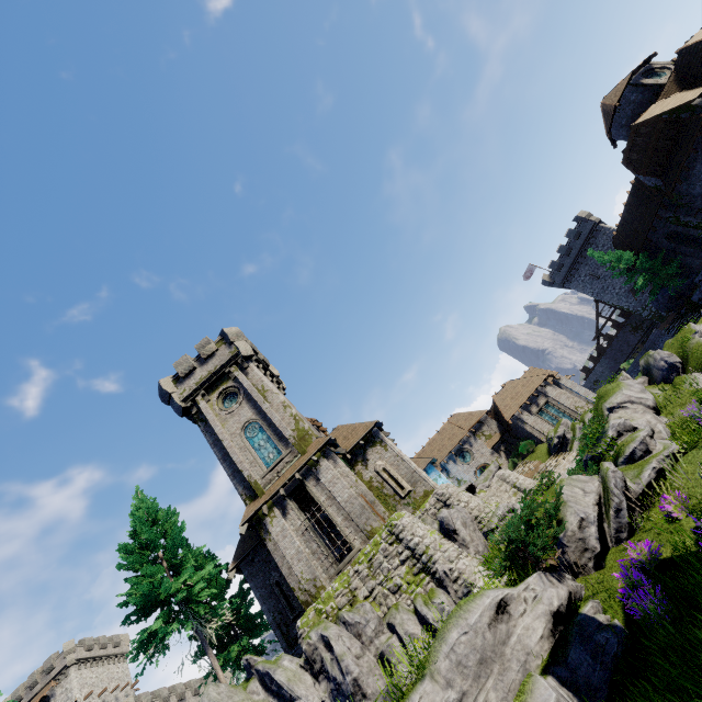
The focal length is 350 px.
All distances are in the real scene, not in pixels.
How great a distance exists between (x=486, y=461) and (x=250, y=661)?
29262mm

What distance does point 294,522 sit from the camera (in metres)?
19.5

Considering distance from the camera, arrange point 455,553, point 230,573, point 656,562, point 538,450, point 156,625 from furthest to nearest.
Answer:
1. point 538,450
2. point 230,573
3. point 156,625
4. point 455,553
5. point 656,562

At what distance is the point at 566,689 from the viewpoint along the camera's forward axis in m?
5.79

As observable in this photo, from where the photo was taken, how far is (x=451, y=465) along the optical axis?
3853 cm

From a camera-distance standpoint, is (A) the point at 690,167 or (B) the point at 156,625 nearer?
(B) the point at 156,625

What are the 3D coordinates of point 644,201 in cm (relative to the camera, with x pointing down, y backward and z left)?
(-1412, -3309, -2766)

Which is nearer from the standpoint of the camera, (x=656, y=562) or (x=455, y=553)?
(x=656, y=562)

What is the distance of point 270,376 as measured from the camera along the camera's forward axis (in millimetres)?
30109

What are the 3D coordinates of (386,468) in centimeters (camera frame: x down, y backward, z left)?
(754, -2244, -228)

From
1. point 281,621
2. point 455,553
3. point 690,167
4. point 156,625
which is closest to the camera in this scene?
point 455,553

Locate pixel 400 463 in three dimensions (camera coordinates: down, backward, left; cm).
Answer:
(721, -2250, -320)

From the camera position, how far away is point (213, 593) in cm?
2062

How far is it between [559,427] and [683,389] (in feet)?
47.7

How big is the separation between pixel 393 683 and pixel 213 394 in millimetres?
23234

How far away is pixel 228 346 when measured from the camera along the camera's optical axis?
28.4 meters

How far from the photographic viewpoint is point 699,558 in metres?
7.06

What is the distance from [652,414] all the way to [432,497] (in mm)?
11436

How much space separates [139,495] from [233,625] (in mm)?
10125

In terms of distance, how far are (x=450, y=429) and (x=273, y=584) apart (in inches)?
1065

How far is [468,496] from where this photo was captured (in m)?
19.6

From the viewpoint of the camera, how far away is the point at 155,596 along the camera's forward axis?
1791 cm

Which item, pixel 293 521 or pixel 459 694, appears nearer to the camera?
pixel 459 694
